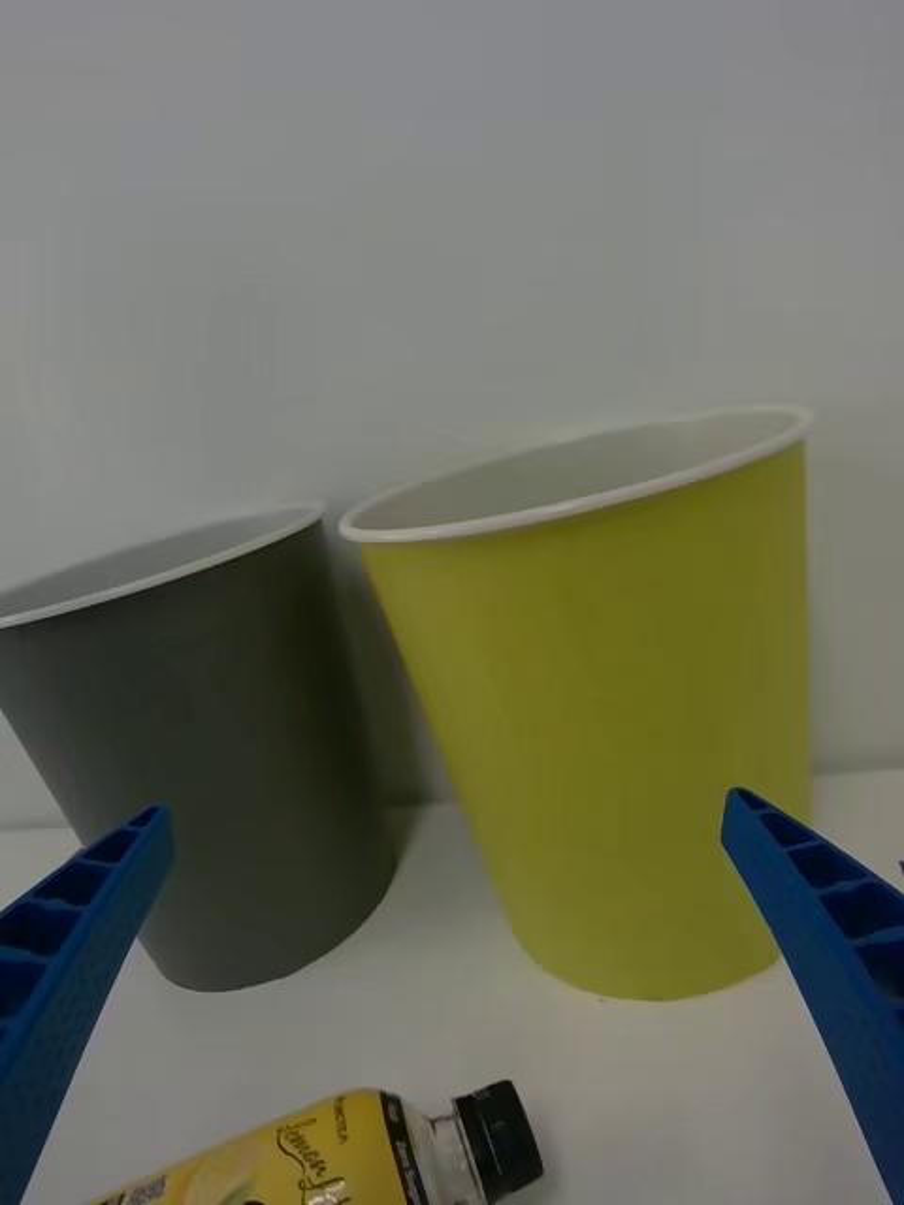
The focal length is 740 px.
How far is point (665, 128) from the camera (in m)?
0.357
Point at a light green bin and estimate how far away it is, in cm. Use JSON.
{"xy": [622, 735], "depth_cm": 28.3}
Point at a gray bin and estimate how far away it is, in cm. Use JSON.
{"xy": [189, 754], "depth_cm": 35.7}
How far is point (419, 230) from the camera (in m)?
0.400
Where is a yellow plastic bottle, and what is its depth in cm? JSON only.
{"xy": [328, 1153], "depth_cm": 23.1}
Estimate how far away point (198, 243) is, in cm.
43.3
